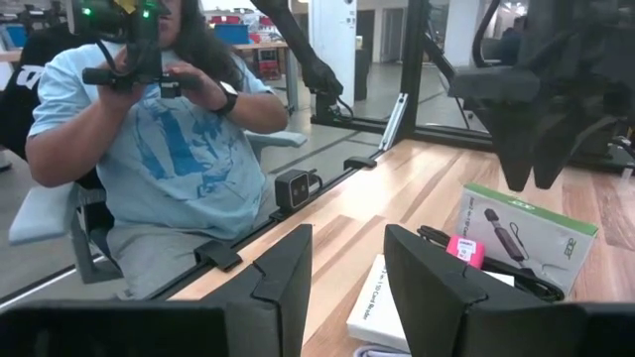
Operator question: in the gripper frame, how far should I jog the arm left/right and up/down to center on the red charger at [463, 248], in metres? Move 0.132 metres to the right and 0.118 metres down.
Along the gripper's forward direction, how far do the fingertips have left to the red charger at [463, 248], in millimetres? It's 177 millimetres.
